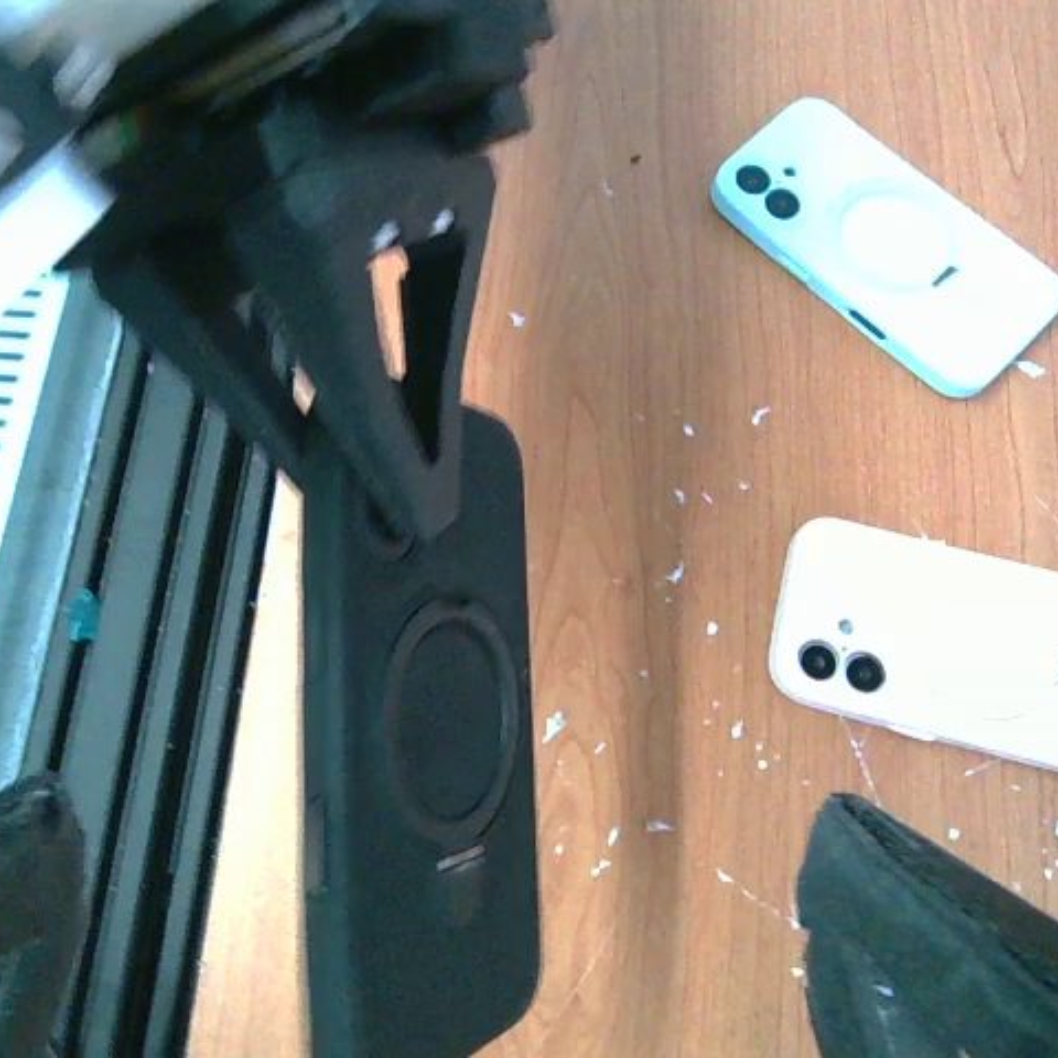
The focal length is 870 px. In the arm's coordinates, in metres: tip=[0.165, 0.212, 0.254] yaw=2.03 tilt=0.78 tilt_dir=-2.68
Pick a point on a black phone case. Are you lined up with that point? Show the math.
Black phone case: at (419, 754)
Going straight down, the gripper lands at: (454, 806)
Error right in the picture: about -0.007 m
Error up in the picture: about 0.010 m
Picture right, in the arm's axes = (cos(yaw), sin(yaw)) = (cos(2.03), sin(2.03)) = (-0.443, 0.896)
Picture up, in the arm's axes = (-sin(yaw), cos(yaw)) = (-0.896, -0.443)
Move = error right * picture right + error up * picture up = -0.007 * (-0.443, 0.896) + 0.010 * (-0.896, -0.443) = (-0.006, -0.011) m
Target = tip + move = (0.165, 0.212) + (-0.006, -0.011) = (0.159, 0.201) m
Length of the move = sqrt((-0.006)^2 + (-0.011)^2) = 0.013 m
Lined up (within 0.02 m)? 0.013 < 0.02, so yes
